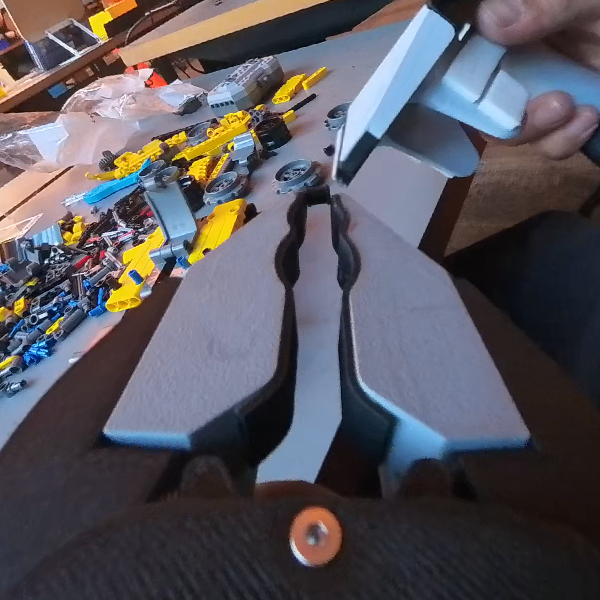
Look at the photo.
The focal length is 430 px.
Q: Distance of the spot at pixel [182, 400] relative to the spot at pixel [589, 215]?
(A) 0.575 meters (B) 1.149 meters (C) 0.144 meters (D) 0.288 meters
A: B
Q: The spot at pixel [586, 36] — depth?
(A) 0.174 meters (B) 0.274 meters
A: A
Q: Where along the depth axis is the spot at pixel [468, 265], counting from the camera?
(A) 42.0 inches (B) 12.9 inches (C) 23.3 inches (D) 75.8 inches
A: B
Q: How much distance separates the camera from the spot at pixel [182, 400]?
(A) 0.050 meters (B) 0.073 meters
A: B
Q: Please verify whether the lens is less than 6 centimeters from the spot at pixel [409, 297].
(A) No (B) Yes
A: A
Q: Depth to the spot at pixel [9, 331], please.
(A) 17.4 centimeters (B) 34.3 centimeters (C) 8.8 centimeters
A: B
